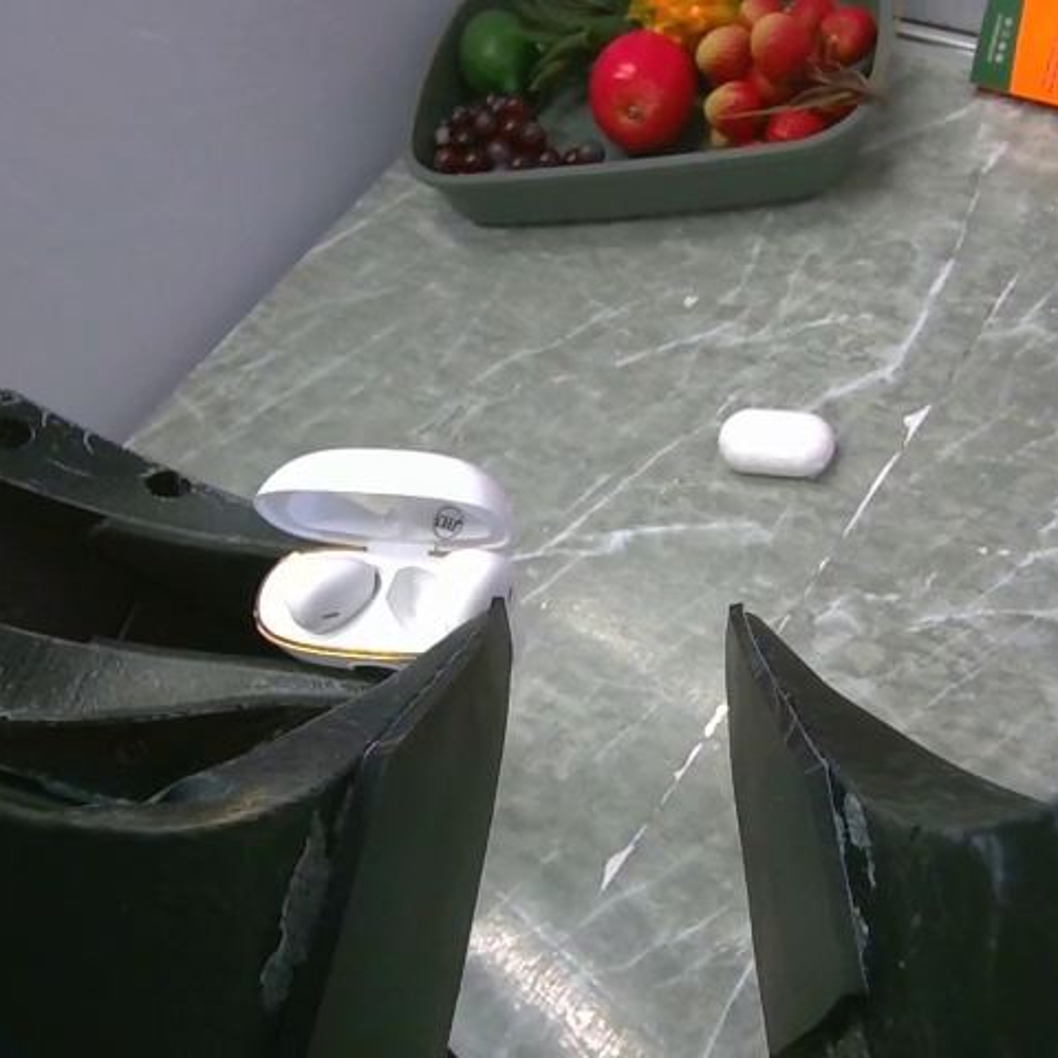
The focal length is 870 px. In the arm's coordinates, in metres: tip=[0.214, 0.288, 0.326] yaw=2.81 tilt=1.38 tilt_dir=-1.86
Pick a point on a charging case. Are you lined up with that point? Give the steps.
Charging case: at (391, 508)
Going straight down, the gripper lands at: (803, 866)
Gap right in the image ~ -0.048 m
Gap up in the image ~ 0.032 m
Image right, in the arm's axes = (cos(yaw), sin(yaw)) = (cos(2.81), sin(2.81)) = (-0.946, 0.326)
Image up, in the arm's axes = (-sin(yaw), cos(yaw)) = (-0.326, -0.946)
Move = gap right * image right + gap up * image up = -0.048 * (-0.946, 0.326) + 0.032 * (-0.326, -0.946) = (0.035, -0.046) m
New position = tip + move = (0.214, 0.288) + (0.035, -0.046) = (0.249, 0.242) m
Distance to move = sqrt(0.035**2 + (-0.046)**2) = 0.058 m
Lined up (within 0.02 m)? 0.058 >= 0.02, so no
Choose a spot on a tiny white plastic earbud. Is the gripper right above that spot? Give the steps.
Tiny white plastic earbud: at (327, 589)
Going straight down, the gripper lands at: (803, 866)
Gap right in the image ~ -0.062 m
Gap up in the image ~ 0.017 m
Image right, in the arm's axes = (cos(yaw), sin(yaw)) = (cos(2.81), sin(2.81)) = (-0.946, 0.326)
Image up, in the arm's axes = (-sin(yaw), cos(yaw)) = (-0.326, -0.946)
Move = gap right * image right + gap up * image up = -0.062 * (-0.946, 0.326) + 0.017 * (-0.326, -0.946) = (0.053, -0.036) m
New position = tip + move = (0.214, 0.288) + (0.053, -0.036) = (0.267, 0.252) m
Distance to move = sqrt(0.053**2 + (-0.036)**2) = 0.064 m
Lined up (within 0.02 m)? 0.064 >= 0.02, so no
